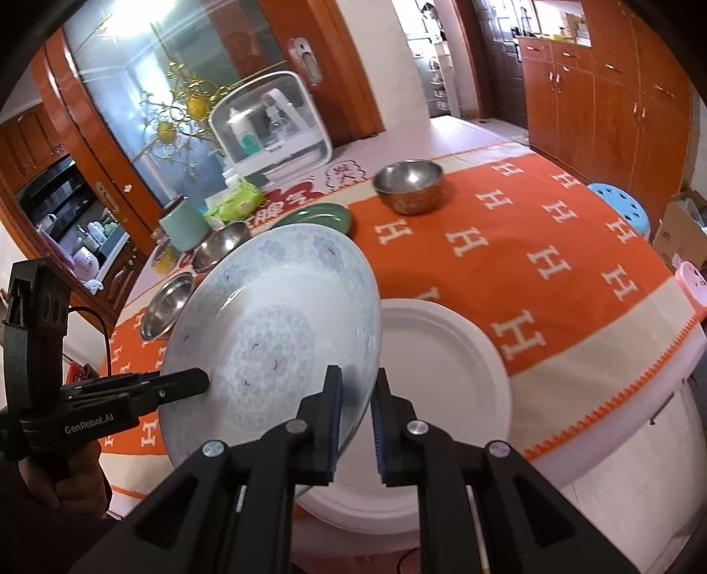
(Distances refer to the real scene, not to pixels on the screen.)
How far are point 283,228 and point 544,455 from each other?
0.275m

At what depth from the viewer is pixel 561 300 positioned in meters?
0.232

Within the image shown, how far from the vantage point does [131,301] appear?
604 mm

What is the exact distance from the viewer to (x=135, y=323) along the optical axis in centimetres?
50.8

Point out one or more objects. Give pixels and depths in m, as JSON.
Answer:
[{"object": "white plate", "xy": [442, 366], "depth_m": 0.235}]

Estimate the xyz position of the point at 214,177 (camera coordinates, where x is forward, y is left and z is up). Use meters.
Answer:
(0.732, 0.458, 0.415)

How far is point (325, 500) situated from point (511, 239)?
361 mm

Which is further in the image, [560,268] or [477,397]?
[560,268]

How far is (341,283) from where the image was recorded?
152mm

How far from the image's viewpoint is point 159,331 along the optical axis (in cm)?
41.0

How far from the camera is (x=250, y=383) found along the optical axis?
156 mm

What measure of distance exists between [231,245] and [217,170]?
1.574 feet

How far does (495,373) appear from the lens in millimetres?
202

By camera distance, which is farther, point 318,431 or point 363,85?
point 363,85

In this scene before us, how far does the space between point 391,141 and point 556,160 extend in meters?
1.764

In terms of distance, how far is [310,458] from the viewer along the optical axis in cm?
6.8

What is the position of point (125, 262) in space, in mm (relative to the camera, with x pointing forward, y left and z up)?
(1285, 1506, 271)

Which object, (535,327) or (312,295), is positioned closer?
(312,295)
